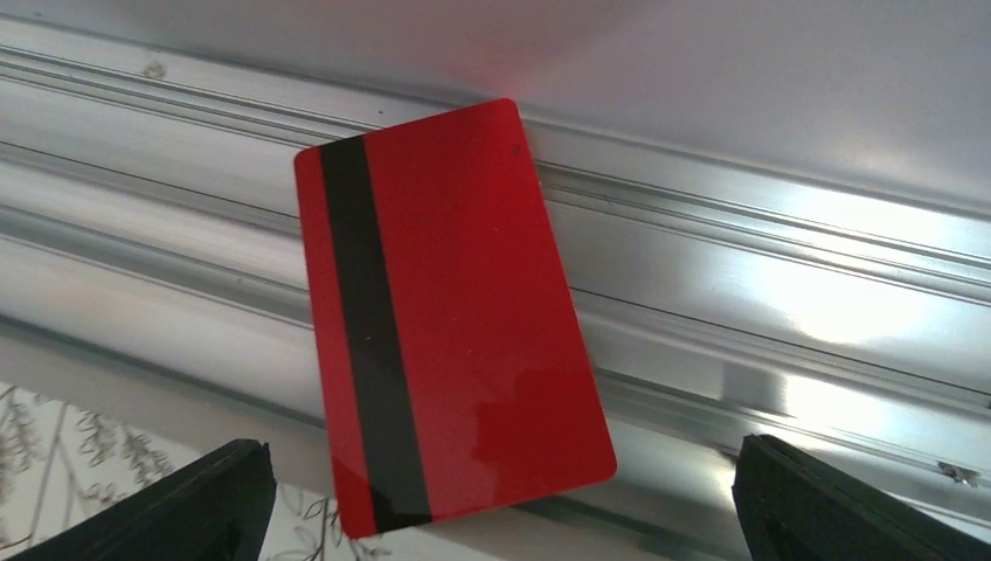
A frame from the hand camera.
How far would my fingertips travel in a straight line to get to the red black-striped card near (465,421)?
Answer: About 1 cm.
